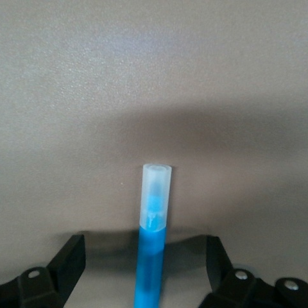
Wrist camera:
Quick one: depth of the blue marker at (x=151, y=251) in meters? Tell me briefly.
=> Roughly 0.14 m from the viewpoint.
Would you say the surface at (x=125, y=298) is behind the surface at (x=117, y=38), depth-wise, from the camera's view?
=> Yes.
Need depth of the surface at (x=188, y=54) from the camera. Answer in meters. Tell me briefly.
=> Close to 0.13 m.
